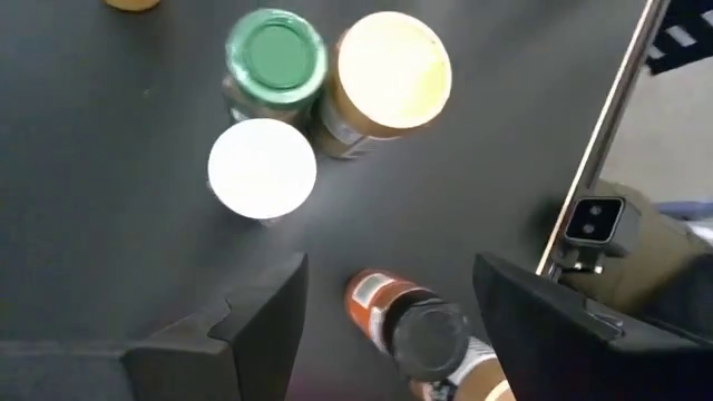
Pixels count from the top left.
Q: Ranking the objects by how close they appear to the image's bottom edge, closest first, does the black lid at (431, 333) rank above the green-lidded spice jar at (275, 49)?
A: yes
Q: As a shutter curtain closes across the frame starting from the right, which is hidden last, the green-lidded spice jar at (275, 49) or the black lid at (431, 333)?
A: the green-lidded spice jar
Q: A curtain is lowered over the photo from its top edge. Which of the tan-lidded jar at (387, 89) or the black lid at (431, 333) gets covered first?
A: the tan-lidded jar
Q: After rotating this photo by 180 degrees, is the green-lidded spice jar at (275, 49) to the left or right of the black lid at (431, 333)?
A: right
